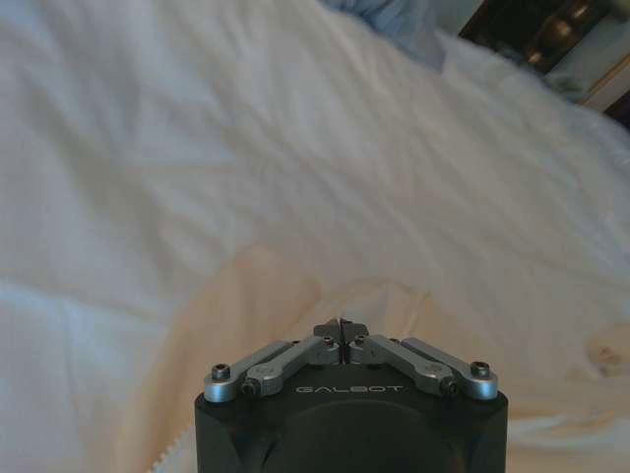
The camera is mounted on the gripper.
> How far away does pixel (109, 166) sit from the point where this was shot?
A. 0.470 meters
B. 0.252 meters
B
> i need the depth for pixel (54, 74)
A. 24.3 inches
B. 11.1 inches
B
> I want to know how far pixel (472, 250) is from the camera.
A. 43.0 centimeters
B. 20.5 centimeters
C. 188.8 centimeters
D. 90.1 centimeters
A
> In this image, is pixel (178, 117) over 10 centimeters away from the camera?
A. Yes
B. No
A
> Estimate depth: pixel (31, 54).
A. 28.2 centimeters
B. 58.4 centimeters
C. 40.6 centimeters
A
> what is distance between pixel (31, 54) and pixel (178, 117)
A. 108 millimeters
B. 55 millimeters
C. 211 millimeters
A
